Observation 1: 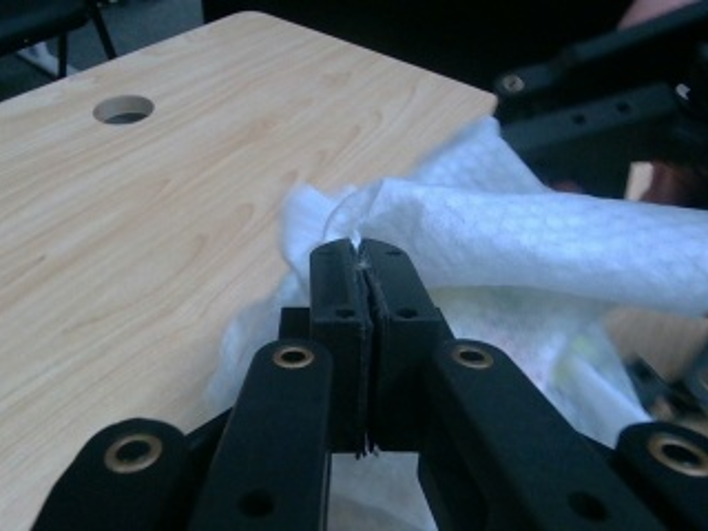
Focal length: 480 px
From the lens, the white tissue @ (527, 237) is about 102 mm away.
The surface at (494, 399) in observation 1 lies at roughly 65 mm from the camera.
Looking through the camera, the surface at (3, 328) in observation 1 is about 234 mm away.
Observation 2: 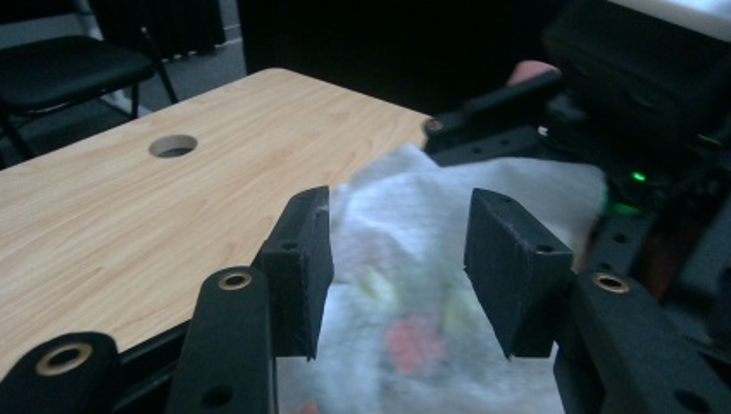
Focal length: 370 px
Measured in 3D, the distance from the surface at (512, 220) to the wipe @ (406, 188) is 43 mm.
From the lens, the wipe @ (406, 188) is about 120 mm away.
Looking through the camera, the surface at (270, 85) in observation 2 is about 546 mm away.
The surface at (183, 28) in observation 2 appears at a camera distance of 1989 mm.
